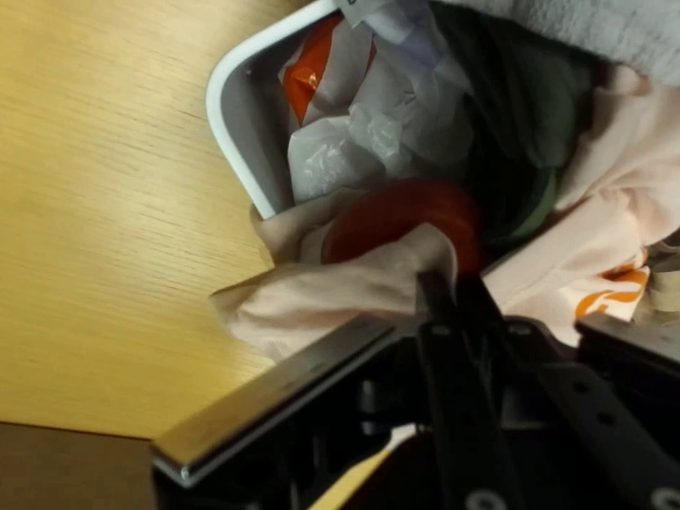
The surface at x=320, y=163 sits 0.22 m from the camera.
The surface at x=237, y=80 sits 0.21 m from the camera.
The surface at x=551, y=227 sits 0.17 m from the camera.
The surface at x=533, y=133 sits 0.16 m from the camera.
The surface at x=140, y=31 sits 0.33 m from the camera.
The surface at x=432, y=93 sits 0.20 m from the camera.
